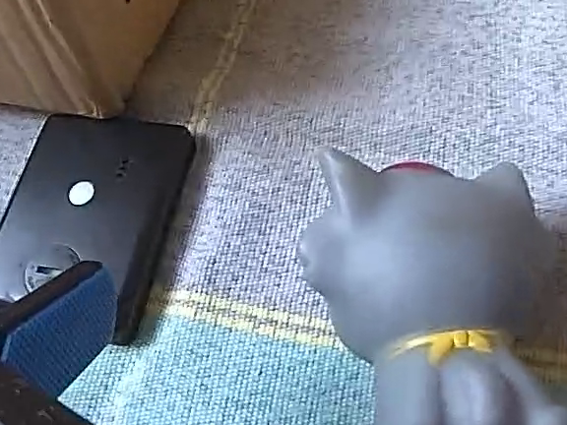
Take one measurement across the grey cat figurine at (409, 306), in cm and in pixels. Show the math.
Physical size ≈ 4.4 cm
Endpoints: (330, 313), (535, 296)
Size in pixels = √((535 - 330)² + (313 - 296)²) = 206 px
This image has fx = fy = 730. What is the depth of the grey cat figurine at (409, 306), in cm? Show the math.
Distance from the camera = focal length × physical size / size in pixels = 730 × 4.4 / 206 = 15.6 cm
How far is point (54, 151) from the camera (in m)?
0.208
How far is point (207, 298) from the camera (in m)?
0.185
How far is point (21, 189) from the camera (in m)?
0.200
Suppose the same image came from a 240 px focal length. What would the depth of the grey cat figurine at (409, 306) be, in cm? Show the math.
Distance from the camera = focal length × physical size / size in pixels = 240 × 4.4 / 206 = 5.1 cm
